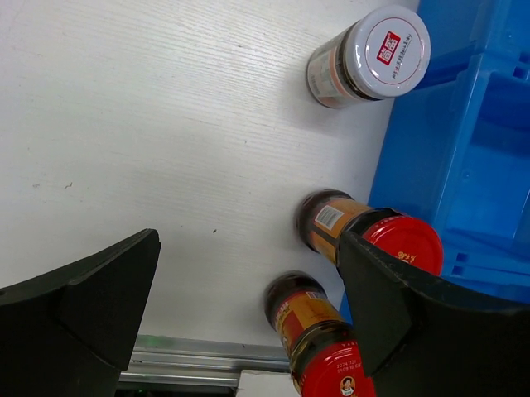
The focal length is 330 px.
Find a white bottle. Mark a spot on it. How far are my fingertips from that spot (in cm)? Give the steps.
Where the fingertips would meet: at (247, 238), depth: about 14.9 cm
White bottle: at (376, 61), depth: about 22.4 cm
Forward = object depth - fingertip depth = 22.4 - 14.9 = 7.5 cm
Right of the fingertips: about 8.7 cm
Down from the fingertips: about -11.4 cm
Straight-line distance = sqrt(forward^2 + right^2 + down^2) = sqrt(7.5^2 + 8.7^2 + (-11.4)^2) = 16.2 cm
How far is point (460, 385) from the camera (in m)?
0.063
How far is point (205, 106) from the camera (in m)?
0.298
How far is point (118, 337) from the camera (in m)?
0.110
